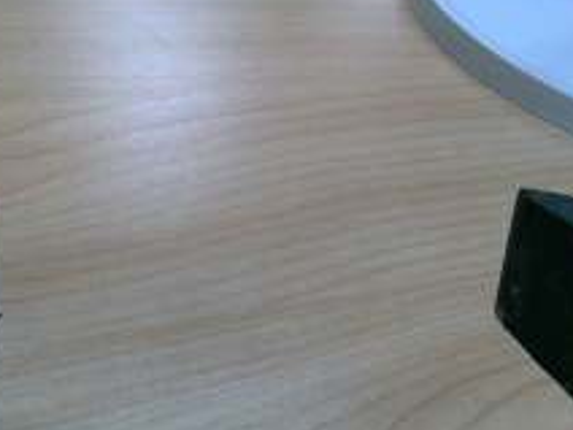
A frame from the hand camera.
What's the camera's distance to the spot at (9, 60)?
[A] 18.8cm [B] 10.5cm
A
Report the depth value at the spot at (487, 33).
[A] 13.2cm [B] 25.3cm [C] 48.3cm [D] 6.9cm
B
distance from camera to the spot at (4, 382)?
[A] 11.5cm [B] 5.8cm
A
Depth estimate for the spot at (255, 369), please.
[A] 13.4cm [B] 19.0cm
A
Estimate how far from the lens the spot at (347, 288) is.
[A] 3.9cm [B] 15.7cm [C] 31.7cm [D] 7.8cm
B
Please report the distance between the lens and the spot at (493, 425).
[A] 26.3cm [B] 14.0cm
B
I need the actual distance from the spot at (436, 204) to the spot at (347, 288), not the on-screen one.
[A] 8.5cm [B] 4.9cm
B
